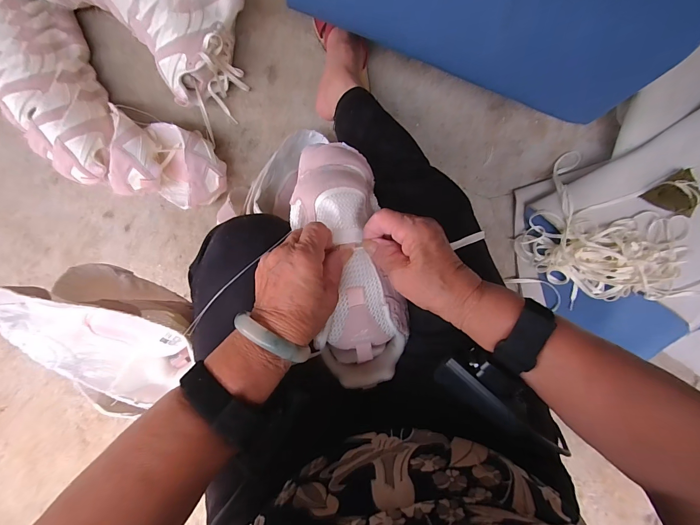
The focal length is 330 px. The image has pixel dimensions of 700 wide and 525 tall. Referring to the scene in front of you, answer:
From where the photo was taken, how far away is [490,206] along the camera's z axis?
68.5 centimetres

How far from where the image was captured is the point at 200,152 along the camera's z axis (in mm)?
604

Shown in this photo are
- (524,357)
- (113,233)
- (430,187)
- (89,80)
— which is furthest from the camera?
(113,233)

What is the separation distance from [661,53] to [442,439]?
0.525 m

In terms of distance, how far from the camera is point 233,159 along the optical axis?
69.1 cm

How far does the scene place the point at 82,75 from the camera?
63.1 centimetres

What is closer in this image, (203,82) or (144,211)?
(203,82)

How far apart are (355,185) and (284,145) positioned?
0.319 metres

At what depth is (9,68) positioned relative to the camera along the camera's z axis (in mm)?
578

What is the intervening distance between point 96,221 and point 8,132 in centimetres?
26.7

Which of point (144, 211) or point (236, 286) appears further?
point (144, 211)

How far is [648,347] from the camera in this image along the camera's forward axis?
0.668 meters

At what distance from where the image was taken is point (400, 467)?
25.5 centimetres

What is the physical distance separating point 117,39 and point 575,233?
3.246 feet

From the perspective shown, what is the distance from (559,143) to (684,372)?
21.58 inches

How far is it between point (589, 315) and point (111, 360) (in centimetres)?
82.3

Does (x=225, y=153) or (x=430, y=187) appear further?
(x=225, y=153)

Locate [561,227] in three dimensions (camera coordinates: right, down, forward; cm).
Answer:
(41.3, -6.7, 64.8)

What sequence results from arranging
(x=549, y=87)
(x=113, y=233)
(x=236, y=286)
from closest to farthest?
(x=236, y=286) → (x=549, y=87) → (x=113, y=233)

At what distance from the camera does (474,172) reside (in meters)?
0.672

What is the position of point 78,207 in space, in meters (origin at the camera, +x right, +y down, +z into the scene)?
(-0.587, -0.119, 0.719)

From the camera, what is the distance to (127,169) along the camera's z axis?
583mm

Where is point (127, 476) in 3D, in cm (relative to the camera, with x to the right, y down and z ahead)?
(-13.1, 12.6, 19.6)
